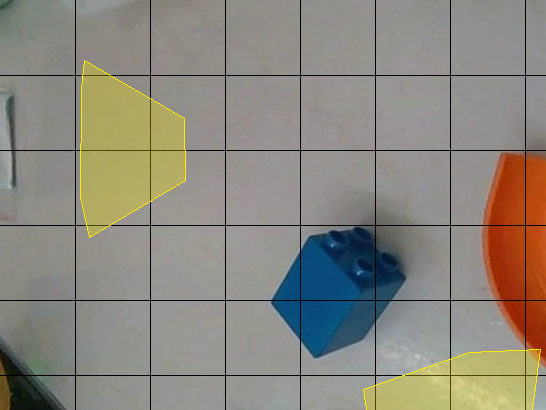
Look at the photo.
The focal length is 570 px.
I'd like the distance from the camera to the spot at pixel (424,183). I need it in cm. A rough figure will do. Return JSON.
{"result_cm": 22}
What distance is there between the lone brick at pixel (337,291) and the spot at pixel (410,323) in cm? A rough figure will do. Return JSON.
{"result_cm": 4}
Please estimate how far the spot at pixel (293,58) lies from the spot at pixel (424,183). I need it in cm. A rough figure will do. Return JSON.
{"result_cm": 9}
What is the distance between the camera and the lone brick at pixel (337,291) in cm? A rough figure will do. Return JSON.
{"result_cm": 22}
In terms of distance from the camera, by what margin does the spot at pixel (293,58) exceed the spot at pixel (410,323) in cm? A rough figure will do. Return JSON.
{"result_cm": 4}
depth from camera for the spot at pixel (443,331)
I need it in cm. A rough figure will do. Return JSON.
{"result_cm": 22}
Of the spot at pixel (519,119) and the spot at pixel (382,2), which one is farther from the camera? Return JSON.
{"result": "spot at pixel (382,2)"}
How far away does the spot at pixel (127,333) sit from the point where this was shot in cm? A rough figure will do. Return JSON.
{"result_cm": 39}
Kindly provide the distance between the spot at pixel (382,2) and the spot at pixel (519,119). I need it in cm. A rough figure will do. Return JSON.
{"result_cm": 8}
